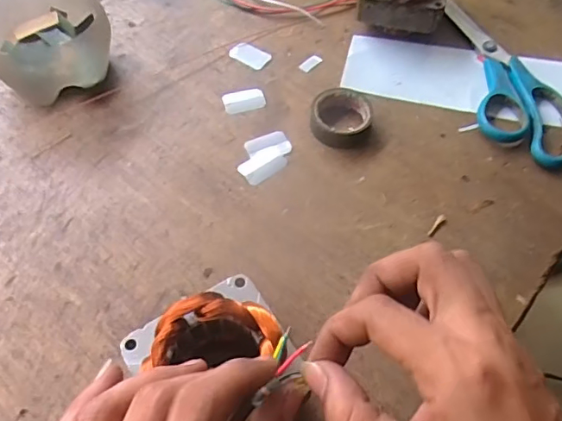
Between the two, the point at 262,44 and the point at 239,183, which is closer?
the point at 239,183

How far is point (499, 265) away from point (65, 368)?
277 millimetres

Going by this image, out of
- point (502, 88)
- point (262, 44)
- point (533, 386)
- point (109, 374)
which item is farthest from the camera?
point (262, 44)

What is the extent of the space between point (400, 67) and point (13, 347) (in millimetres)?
357

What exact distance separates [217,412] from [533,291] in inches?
9.19

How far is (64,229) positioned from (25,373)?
96 mm

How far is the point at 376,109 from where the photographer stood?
42.1 cm

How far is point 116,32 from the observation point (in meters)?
0.461

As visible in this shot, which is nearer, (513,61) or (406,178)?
(406,178)

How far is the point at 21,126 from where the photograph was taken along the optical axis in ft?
1.323

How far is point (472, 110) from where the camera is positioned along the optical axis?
41.5cm

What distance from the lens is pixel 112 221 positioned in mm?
359

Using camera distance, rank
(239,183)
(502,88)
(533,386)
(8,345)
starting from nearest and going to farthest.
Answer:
1. (533,386)
2. (8,345)
3. (239,183)
4. (502,88)

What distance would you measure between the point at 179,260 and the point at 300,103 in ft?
0.542

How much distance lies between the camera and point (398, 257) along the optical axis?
0.232 m

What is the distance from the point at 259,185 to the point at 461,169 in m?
0.153

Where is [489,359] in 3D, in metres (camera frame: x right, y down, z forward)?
(0.080, 0.058, 0.195)

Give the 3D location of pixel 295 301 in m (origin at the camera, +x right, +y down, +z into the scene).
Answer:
(0.009, 0.058, 0.327)

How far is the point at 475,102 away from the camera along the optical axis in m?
0.419

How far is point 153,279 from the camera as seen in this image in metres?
0.336

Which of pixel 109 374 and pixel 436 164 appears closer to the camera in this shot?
pixel 109 374

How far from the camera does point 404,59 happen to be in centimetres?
45.5

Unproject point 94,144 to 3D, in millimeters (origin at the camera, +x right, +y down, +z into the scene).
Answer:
(-138, -49, 395)
